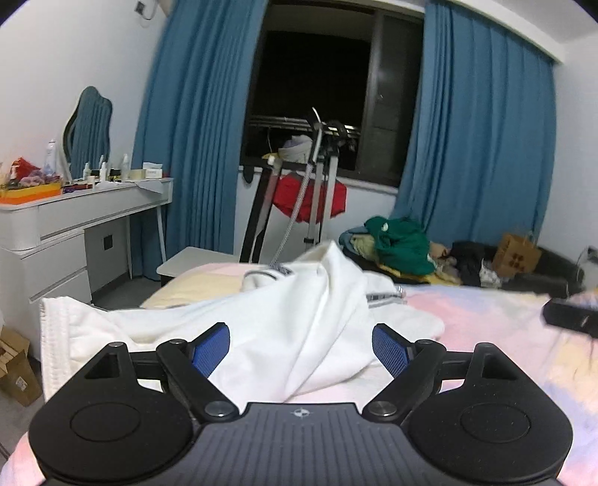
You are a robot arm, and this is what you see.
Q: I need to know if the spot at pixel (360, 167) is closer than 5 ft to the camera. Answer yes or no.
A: No.
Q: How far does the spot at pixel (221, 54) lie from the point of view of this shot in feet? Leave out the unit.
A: 5.1
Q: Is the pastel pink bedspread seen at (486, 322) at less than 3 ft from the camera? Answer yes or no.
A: Yes.
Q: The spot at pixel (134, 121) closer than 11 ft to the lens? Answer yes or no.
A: Yes.
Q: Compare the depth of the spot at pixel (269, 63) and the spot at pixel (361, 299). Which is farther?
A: spot at pixel (269, 63)
